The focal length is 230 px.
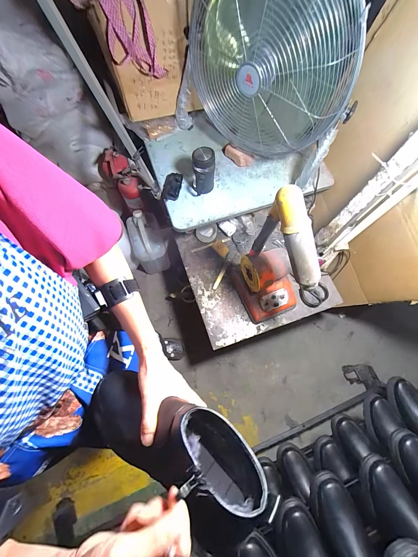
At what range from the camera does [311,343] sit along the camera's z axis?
4.105 ft

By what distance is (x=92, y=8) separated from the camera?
0.634 m

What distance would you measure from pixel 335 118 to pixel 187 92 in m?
0.486

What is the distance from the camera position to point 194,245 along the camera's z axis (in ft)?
3.348

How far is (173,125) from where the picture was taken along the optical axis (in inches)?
35.37

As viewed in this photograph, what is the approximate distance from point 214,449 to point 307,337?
1.102m

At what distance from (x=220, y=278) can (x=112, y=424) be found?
0.683 m

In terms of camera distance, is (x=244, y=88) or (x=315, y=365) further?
(x=315, y=365)

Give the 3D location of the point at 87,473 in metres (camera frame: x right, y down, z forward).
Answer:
(-0.534, 0.859, 1.027)

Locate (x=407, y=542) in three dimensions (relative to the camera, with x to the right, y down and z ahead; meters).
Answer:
(0.310, 0.413, 0.364)

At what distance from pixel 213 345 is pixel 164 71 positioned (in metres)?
0.932

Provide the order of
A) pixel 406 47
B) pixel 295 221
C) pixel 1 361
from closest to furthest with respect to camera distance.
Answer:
pixel 1 361 → pixel 295 221 → pixel 406 47

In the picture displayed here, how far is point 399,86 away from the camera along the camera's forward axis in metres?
0.636

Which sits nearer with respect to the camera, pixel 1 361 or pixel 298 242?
pixel 1 361

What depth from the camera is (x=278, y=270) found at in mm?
791

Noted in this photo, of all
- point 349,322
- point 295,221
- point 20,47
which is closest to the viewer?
point 295,221

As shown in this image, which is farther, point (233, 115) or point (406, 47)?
point (233, 115)

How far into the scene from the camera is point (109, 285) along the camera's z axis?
34.7cm

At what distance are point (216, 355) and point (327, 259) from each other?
28.48 inches

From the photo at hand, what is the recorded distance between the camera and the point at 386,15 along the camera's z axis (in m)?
0.539

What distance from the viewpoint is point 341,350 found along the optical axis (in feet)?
4.004

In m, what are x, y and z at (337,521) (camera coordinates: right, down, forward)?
(0.283, 0.533, 0.511)

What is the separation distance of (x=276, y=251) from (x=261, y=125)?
0.422 m
